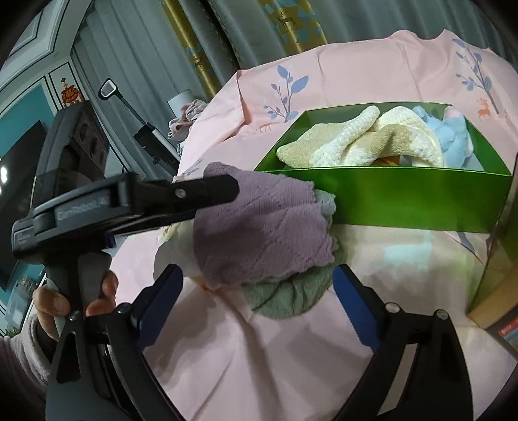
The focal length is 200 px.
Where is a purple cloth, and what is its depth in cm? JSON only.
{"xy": [272, 231], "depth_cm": 13.5}
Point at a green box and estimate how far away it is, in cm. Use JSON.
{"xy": [412, 187], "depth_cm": 12.6}
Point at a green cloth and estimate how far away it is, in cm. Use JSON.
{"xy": [287, 299], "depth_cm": 14.0}
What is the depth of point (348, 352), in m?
0.10
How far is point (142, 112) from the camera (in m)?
1.32
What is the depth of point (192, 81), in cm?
104.1
